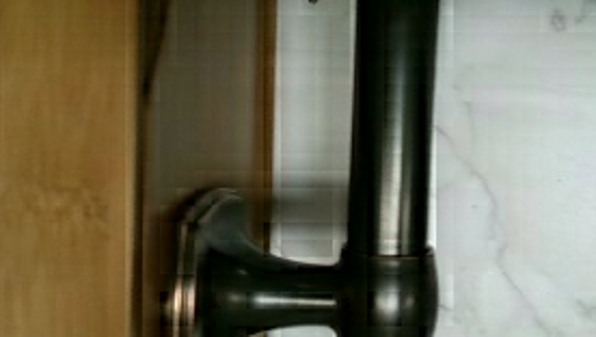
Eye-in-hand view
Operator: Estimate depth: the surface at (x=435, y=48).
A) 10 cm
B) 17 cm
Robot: B
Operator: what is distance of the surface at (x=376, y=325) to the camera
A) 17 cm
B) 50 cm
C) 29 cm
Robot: A
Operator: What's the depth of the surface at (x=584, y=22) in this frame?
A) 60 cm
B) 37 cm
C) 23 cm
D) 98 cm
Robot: C
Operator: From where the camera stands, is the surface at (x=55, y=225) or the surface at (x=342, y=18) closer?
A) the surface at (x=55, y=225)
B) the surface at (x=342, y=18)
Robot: A
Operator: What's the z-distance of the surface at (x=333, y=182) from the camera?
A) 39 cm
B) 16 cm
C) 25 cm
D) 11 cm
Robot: C
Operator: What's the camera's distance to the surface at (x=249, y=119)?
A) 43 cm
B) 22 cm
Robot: B
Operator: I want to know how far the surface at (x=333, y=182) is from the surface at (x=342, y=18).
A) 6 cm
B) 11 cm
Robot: A
